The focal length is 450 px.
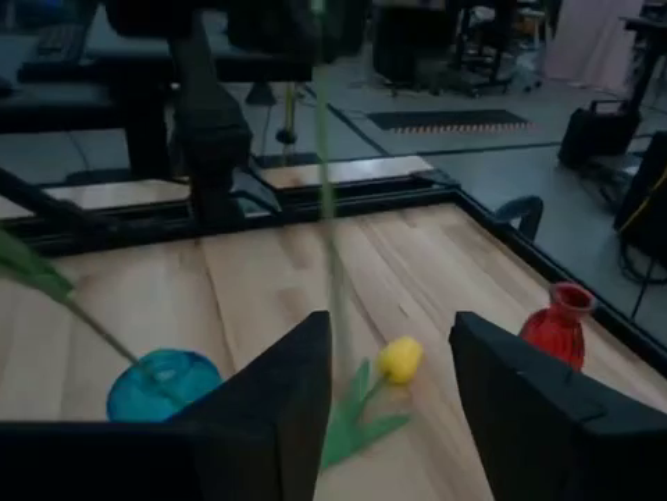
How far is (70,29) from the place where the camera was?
3.579ft

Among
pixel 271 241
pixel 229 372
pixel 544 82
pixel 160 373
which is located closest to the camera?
pixel 160 373

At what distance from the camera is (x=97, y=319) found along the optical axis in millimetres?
449

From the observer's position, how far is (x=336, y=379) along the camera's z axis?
404mm

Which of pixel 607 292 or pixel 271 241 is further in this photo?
pixel 607 292

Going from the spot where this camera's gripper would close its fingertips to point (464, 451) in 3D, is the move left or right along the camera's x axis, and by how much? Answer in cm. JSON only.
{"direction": "right", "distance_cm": 8.8}

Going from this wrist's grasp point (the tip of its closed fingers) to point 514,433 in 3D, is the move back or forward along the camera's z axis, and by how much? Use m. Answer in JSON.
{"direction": "back", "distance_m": 0.036}

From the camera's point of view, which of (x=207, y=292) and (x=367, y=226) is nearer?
(x=207, y=292)

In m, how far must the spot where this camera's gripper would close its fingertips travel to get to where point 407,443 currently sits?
0.283

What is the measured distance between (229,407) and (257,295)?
17.19 inches

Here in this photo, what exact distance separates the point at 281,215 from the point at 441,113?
352.0 cm

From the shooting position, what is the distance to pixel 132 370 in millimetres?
290

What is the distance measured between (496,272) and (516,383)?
1.689 ft

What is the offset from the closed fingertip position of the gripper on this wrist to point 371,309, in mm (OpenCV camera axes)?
(26, 44, 377)

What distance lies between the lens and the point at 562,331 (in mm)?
356

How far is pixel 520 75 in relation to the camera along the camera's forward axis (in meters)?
4.737

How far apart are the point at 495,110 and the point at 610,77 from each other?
1364 millimetres

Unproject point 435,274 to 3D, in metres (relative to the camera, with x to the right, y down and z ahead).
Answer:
(0.124, 0.029, 0.543)

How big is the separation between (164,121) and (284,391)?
872 millimetres

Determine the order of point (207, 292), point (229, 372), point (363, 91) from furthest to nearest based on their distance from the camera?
point (363, 91)
point (207, 292)
point (229, 372)

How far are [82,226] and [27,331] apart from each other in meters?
0.139

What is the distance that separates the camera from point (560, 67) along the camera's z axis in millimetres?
4608

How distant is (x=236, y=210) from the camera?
1.930ft

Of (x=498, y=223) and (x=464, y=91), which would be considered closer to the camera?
(x=498, y=223)

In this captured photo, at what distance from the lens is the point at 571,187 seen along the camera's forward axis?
274.6cm

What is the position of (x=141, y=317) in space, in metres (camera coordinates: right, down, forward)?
(-0.190, 0.067, 0.455)

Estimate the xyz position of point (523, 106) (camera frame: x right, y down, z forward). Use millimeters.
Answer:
(1767, -1339, 4133)
